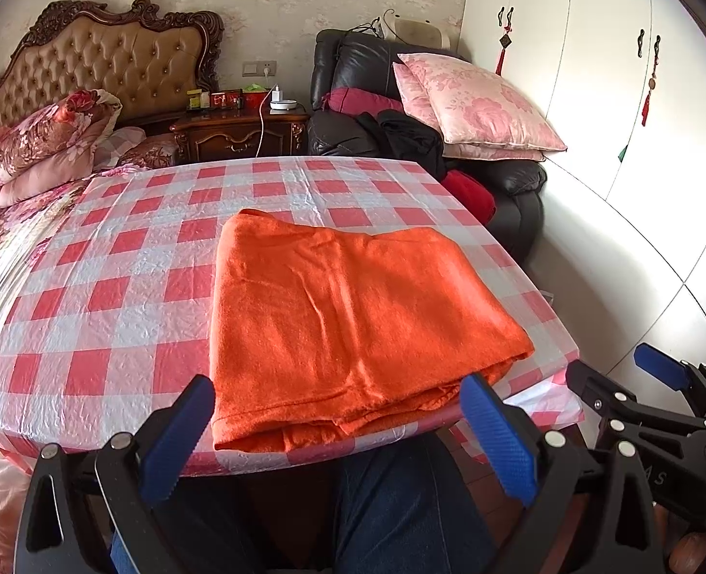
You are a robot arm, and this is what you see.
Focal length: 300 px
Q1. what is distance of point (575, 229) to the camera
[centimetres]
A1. It's 86.7 cm away.

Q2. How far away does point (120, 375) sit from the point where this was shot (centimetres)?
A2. Looks like 21.1 cm.

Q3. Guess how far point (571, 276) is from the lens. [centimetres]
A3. Its depth is about 90.9 cm.

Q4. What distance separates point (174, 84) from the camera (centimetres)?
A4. Its depth is about 102.8 cm.

